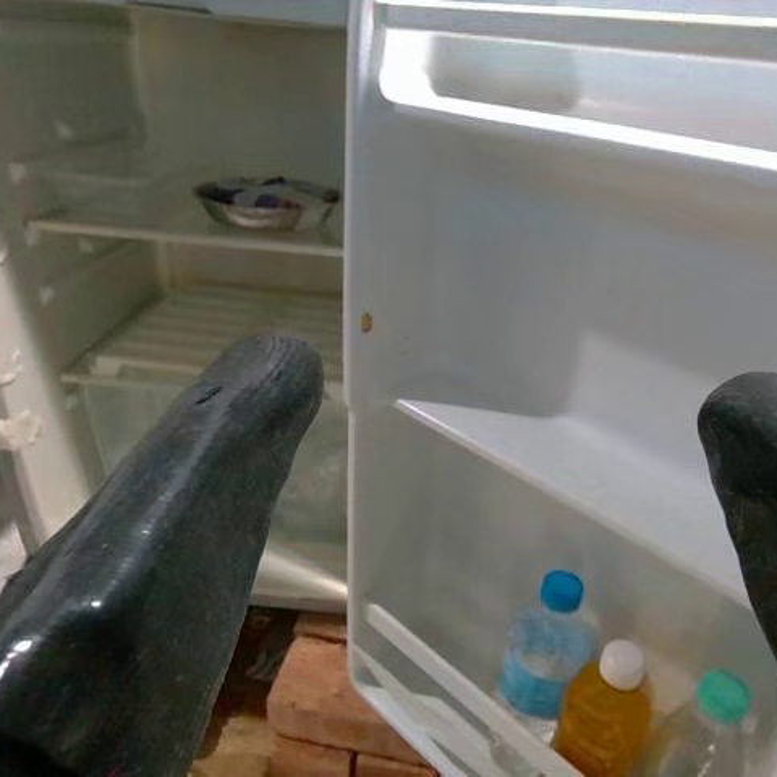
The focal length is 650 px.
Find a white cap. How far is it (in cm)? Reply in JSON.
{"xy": [622, 662], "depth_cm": 43.6}
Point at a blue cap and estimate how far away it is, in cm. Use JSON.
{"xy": [560, 586], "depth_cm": 46.1}
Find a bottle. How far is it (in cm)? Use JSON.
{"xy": [607, 708], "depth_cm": 44.0}
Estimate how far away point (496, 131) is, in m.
0.341
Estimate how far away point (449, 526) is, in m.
0.552
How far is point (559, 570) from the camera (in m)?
0.480
